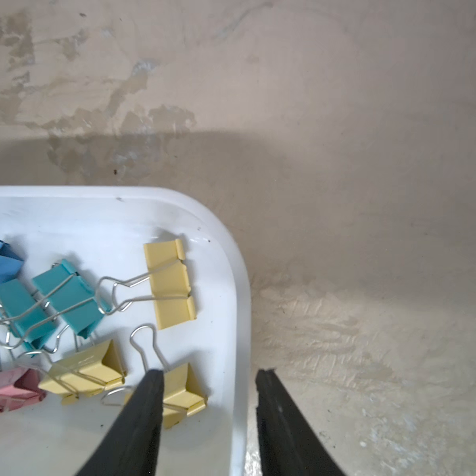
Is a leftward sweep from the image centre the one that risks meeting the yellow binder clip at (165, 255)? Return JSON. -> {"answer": "yes"}
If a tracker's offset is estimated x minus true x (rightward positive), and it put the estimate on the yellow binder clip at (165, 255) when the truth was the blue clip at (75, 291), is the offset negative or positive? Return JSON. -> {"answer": "positive"}
